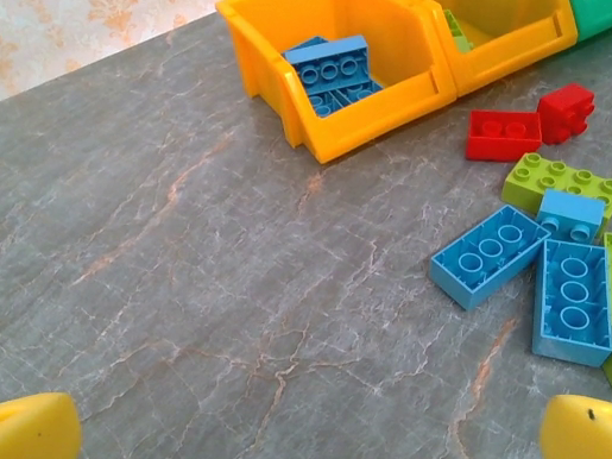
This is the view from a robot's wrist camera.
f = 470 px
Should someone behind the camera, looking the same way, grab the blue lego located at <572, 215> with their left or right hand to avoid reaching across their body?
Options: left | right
right
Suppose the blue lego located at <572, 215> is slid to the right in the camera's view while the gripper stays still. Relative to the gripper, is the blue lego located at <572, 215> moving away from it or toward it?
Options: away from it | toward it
away from it
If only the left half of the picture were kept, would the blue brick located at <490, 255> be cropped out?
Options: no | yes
yes
